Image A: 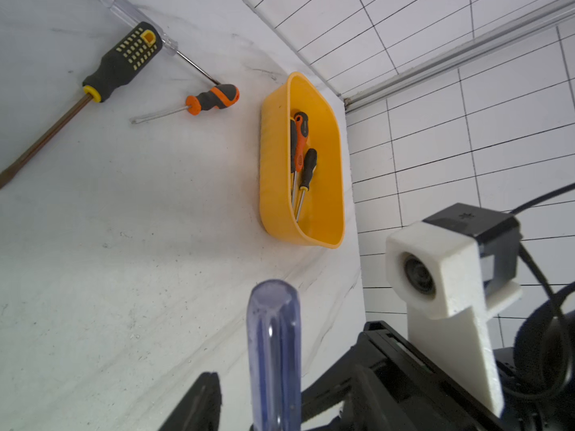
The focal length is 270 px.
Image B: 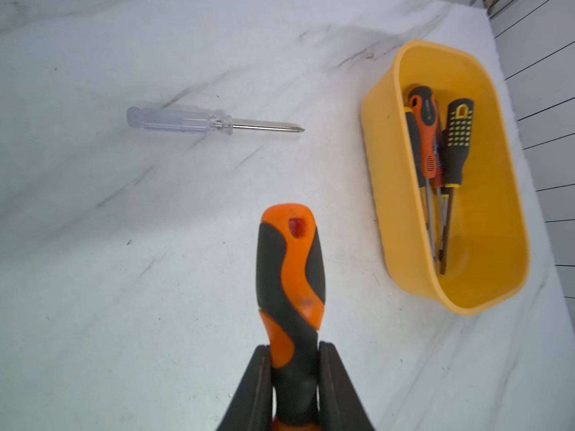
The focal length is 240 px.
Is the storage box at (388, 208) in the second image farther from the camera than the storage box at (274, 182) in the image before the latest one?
No
